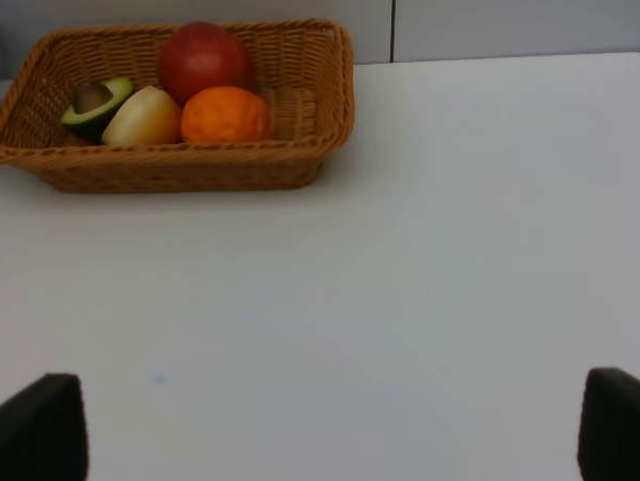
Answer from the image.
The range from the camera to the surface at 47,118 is 0.569 m.
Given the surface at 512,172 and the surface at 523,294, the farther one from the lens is the surface at 512,172.
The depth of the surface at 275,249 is 0.490 m.
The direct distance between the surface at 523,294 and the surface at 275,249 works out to 0.183 m.
